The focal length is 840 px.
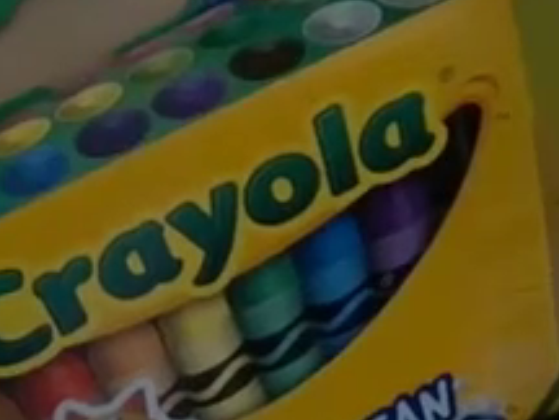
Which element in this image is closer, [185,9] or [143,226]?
[143,226]

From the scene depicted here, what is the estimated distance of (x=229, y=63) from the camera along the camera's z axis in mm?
82

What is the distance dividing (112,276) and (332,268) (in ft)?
0.072

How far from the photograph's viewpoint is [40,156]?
0.077 meters

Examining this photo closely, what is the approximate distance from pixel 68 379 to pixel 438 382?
40 millimetres

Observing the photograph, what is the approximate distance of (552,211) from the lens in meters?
0.124

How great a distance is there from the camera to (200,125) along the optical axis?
75 mm

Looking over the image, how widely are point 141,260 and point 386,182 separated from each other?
2.5cm

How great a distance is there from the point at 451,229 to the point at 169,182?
3.0 cm

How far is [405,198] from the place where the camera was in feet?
0.278

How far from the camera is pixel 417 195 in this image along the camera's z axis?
0.085 m

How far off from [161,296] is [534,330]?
0.142 feet

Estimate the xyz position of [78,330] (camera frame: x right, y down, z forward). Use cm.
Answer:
(-1.9, 1.1, 7.6)

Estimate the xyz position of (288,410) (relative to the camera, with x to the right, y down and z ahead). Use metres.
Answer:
(0.001, 0.021, 0.086)

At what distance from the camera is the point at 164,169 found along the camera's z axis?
75 mm

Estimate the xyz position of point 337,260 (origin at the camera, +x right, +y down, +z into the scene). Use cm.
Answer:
(0.5, 0.5, 8.4)

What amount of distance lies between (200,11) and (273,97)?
2.2 centimetres

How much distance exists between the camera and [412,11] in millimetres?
80

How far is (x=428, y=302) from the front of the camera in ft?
0.293
